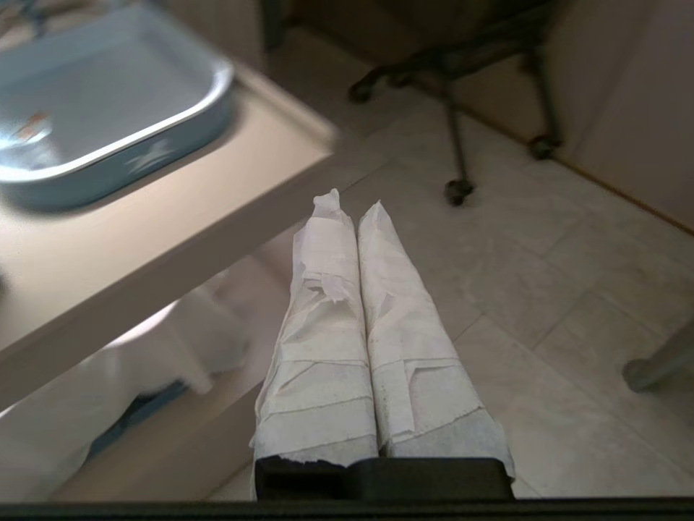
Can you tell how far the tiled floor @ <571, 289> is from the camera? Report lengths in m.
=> Somewhere near 1.603 m.
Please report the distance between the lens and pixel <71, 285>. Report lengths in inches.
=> Depth: 19.1 in.
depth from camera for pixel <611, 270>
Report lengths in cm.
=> Roughly 165.3 cm from the viewpoint.
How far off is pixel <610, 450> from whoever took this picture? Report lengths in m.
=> It's about 1.313 m away.
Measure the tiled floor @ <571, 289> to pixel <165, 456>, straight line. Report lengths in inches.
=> Around 52.7 in.
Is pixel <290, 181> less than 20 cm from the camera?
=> nope
